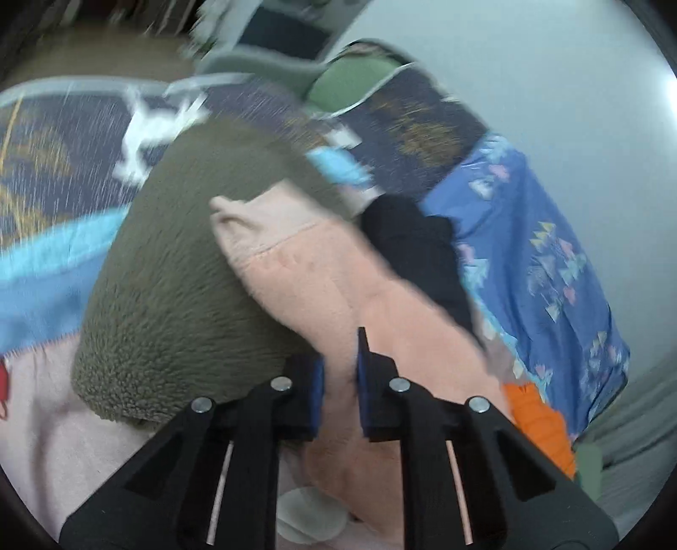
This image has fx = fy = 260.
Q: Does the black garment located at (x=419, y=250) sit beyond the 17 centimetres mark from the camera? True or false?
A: true
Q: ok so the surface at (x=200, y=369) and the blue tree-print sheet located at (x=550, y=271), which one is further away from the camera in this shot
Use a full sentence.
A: In this photo, of the surface at (x=200, y=369) and the blue tree-print sheet located at (x=550, y=271), the more distant one is the blue tree-print sheet located at (x=550, y=271).
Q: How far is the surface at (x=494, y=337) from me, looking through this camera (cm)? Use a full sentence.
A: The z-distance from the camera to the surface at (x=494, y=337) is 64.7 centimetres.
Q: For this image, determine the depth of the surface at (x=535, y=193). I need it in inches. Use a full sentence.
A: The surface at (x=535, y=193) has a depth from the camera of 29.5 inches.
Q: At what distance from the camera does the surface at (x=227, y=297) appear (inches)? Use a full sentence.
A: The surface at (x=227, y=297) is at a depth of 5.7 inches.
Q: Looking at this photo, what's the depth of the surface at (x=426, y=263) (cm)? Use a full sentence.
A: The z-distance from the camera to the surface at (x=426, y=263) is 22.9 centimetres.
